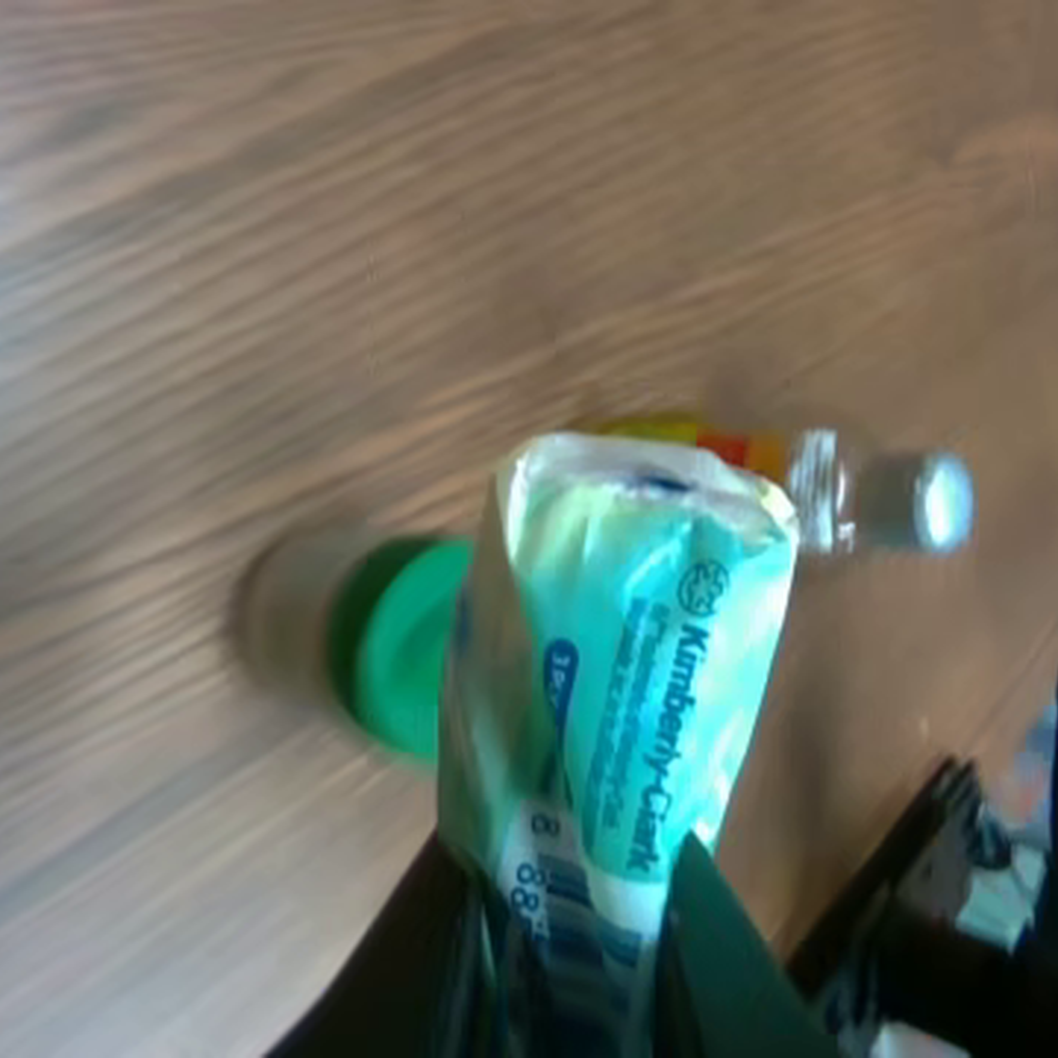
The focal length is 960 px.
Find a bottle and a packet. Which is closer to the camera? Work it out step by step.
Bottle: pixel (880, 498), depth ~ 30.3 cm
Packet: pixel (636, 539), depth ~ 7.4 cm
Comparison: 7.4 < 30.3
Answer: packet
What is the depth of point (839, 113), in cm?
52.4
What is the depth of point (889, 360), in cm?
57.2
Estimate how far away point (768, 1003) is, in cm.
6.1
